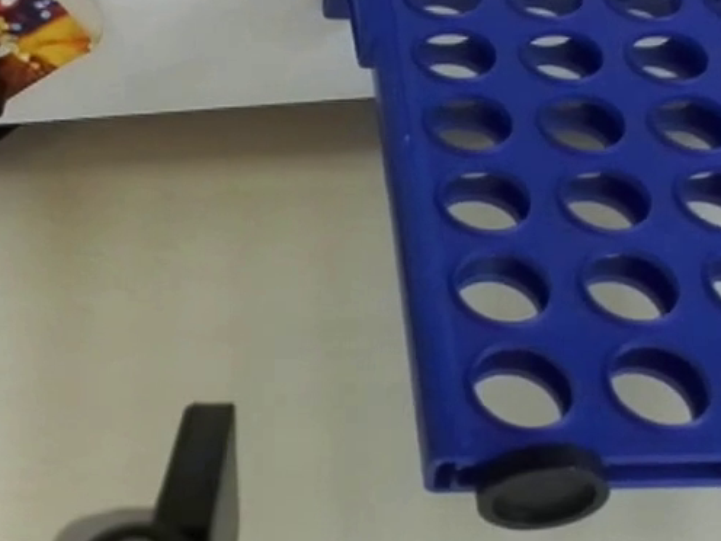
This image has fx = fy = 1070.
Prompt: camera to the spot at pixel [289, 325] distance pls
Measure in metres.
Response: 0.455 m

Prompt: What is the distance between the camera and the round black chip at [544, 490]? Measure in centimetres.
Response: 23.4 cm

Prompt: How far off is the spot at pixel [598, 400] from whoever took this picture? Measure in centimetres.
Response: 24.9 cm

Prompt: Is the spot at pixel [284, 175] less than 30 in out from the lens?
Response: yes

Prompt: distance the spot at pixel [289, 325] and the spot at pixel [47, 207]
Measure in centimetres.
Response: 13.3 cm

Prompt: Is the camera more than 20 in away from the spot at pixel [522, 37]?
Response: no

